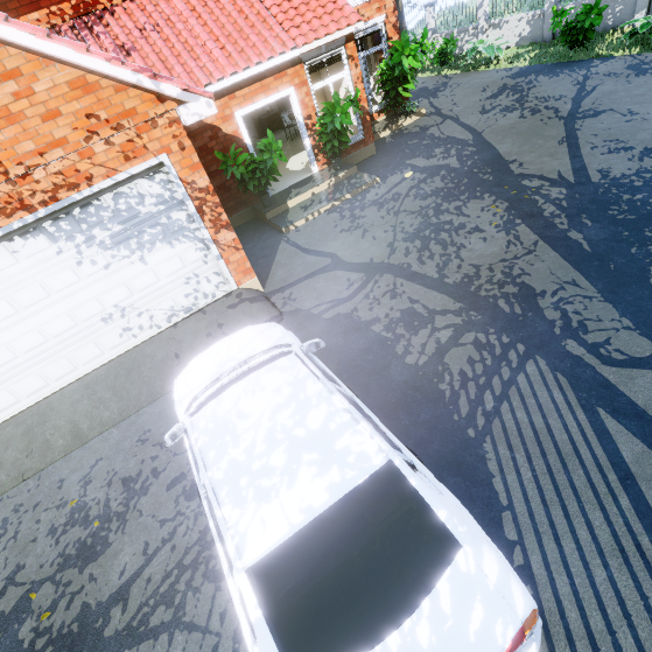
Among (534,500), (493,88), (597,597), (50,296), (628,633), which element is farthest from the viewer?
(493,88)

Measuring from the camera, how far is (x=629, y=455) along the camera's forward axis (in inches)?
134

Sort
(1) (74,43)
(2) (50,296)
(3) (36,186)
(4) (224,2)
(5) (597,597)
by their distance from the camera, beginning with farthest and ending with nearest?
(4) (224,2) → (2) (50,296) → (3) (36,186) → (1) (74,43) → (5) (597,597)

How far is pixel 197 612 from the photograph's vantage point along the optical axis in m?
3.41

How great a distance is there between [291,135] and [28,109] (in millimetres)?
11708

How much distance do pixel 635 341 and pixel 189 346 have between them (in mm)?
6216

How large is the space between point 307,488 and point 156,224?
5.25m

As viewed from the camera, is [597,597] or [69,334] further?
[69,334]

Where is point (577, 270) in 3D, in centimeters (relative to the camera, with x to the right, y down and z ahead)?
(355, -78, 536)

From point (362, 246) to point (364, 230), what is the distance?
0.70m

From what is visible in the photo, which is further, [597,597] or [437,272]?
[437,272]

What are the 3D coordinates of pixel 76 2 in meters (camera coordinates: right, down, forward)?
(-5.80, -7.49, 8.61)

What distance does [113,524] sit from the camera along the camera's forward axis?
438cm

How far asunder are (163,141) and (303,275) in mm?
3271

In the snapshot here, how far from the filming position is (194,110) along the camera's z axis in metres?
5.33

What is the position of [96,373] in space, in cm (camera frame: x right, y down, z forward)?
(-401, 84, 639)

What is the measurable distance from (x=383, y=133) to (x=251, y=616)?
1381 cm

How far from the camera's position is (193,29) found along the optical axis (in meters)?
9.05

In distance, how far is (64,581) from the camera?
13.2 feet

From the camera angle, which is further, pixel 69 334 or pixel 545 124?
pixel 545 124

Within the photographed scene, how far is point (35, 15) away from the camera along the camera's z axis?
8.36 meters

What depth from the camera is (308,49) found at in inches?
368

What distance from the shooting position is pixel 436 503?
95.2 inches
